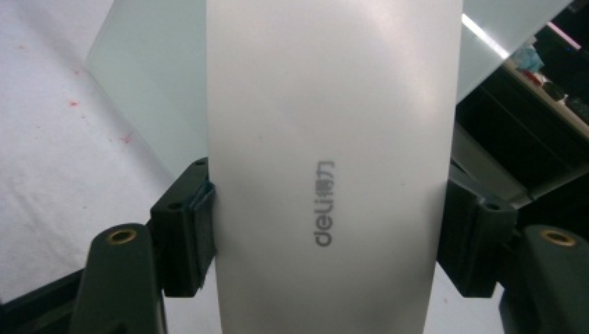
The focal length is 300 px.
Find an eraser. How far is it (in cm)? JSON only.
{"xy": [334, 139], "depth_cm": 7.7}
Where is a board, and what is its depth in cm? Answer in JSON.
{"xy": [149, 105], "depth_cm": 21.4}
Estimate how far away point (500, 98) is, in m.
1.24
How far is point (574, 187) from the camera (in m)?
1.22
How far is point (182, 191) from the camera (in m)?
0.08
